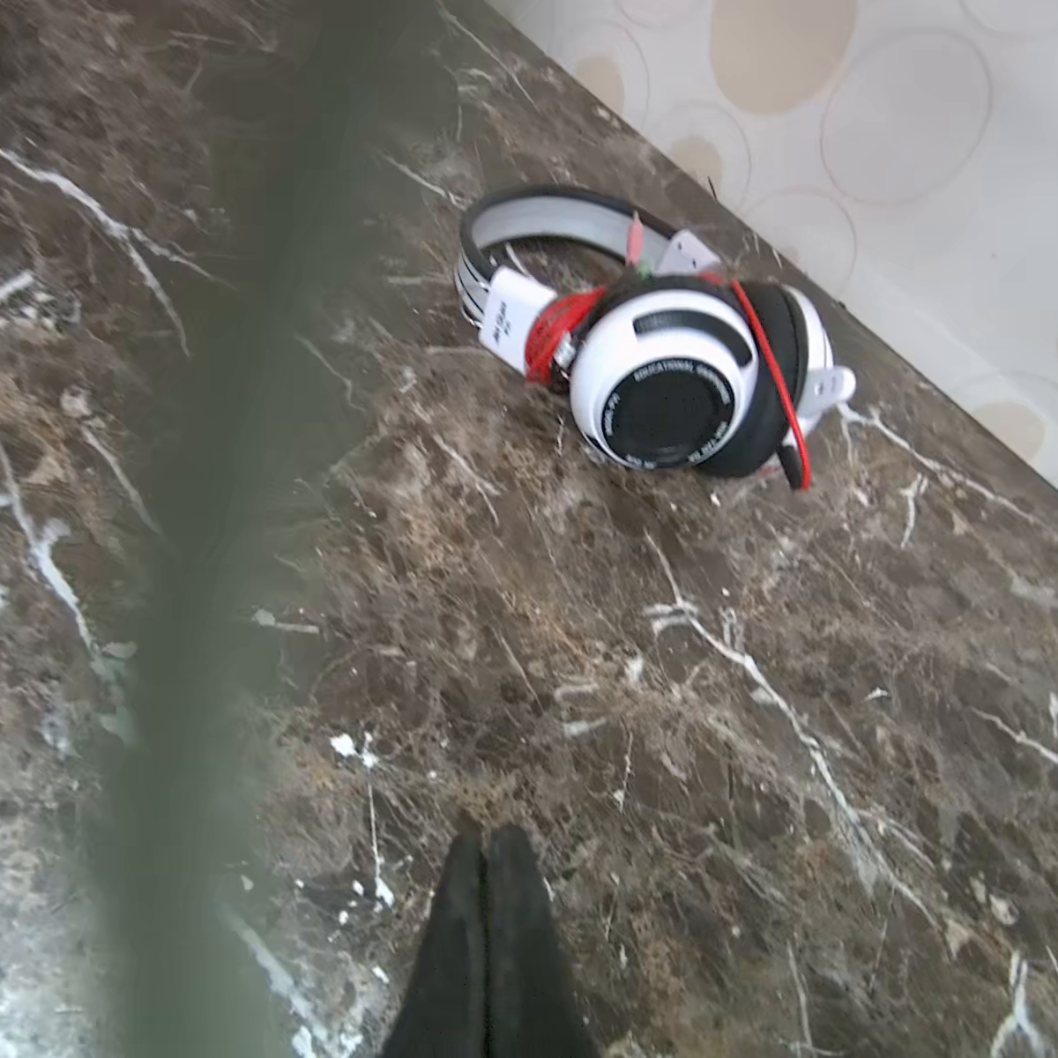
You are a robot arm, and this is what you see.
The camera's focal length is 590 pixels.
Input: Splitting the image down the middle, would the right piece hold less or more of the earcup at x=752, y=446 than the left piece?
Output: more
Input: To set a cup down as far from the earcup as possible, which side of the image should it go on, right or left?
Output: left
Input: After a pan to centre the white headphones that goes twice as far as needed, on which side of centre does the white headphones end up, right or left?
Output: left
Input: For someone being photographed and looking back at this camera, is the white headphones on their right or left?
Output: left
